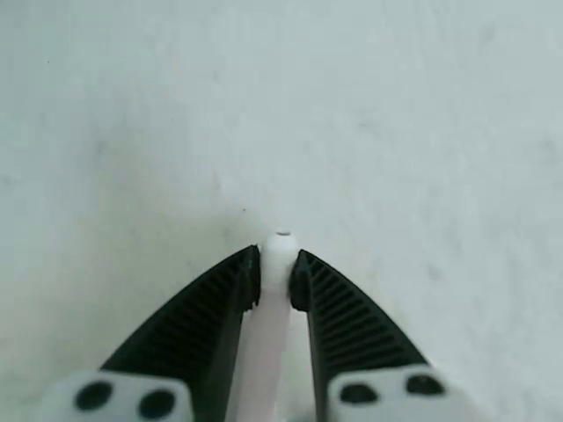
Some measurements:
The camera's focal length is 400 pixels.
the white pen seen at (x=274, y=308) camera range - 140 mm
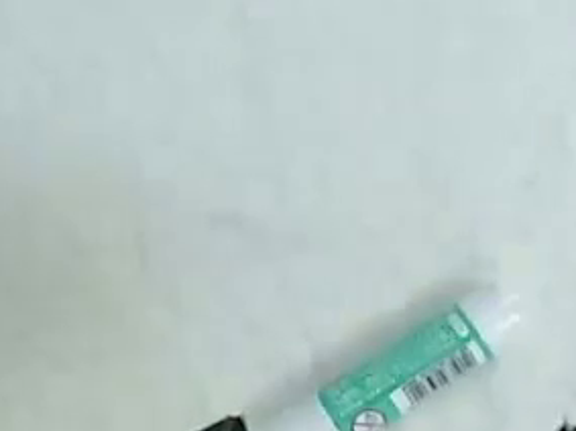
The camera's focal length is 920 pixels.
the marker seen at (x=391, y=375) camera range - 274 mm
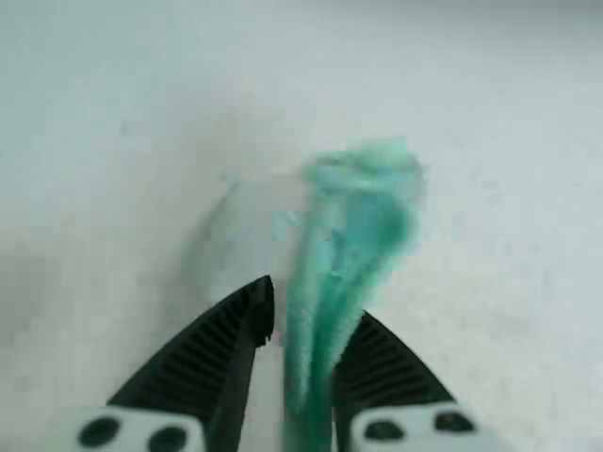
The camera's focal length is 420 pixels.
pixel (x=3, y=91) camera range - 402 mm
